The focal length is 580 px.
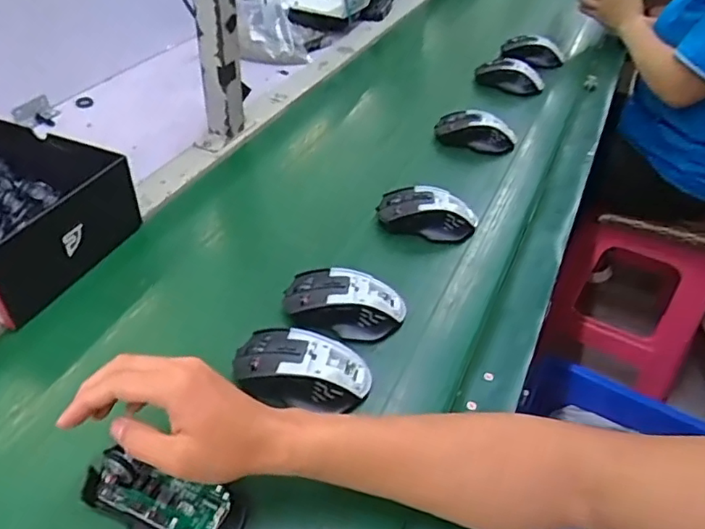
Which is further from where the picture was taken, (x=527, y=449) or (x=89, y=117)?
(x=89, y=117)

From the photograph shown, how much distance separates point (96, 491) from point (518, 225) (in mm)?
522

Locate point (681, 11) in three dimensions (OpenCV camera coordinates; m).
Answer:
(0.565, -0.434, 0.992)

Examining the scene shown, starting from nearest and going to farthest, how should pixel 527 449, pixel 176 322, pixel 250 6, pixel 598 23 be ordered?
1. pixel 527 449
2. pixel 176 322
3. pixel 250 6
4. pixel 598 23

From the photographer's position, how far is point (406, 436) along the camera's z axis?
0.41m

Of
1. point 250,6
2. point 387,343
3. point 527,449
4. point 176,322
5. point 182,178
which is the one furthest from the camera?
point 250,6

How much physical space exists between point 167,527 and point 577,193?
2.008 feet

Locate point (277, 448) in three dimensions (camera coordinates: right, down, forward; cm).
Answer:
(-4.9, 12.1, 38.0)

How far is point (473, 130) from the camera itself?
809mm

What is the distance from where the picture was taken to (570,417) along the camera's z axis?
3.825 ft

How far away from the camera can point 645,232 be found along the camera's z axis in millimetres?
1161

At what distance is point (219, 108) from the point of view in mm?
775

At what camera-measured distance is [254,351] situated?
19.54 inches

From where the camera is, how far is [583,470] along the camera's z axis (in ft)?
1.27

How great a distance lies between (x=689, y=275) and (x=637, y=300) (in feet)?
1.28

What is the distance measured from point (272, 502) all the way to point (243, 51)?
815 millimetres

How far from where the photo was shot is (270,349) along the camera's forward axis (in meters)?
0.49

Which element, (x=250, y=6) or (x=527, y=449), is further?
(x=250, y=6)

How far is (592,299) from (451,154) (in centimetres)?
98.1

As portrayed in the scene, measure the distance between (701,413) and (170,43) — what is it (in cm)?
136.8

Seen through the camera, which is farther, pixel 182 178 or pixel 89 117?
pixel 89 117

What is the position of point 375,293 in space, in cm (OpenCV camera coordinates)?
(2.2, 2.8, 55.7)

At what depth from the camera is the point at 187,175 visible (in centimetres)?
74.2
